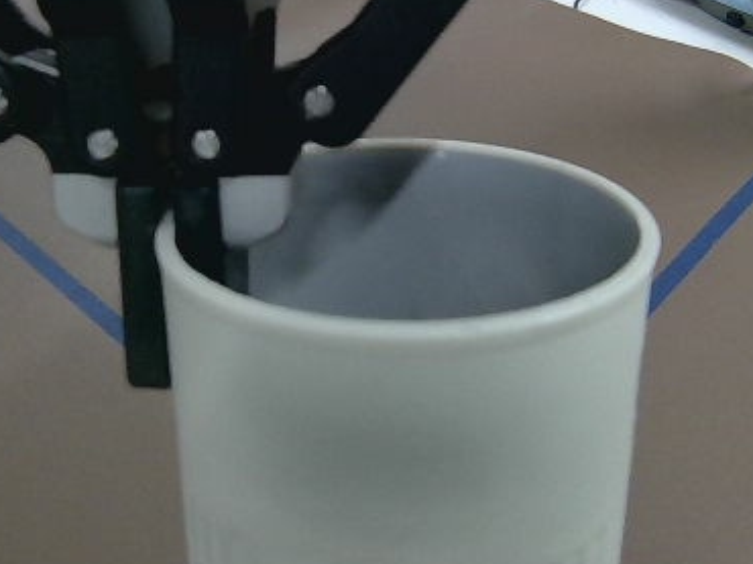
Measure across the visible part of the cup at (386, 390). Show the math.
Real span ≈ 8.2 cm
Opposite edges: (174, 390), (638, 390)
Span in pixels = 638 − 174 = 464 px
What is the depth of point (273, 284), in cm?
20.6
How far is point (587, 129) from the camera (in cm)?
55.1
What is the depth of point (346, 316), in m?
0.212
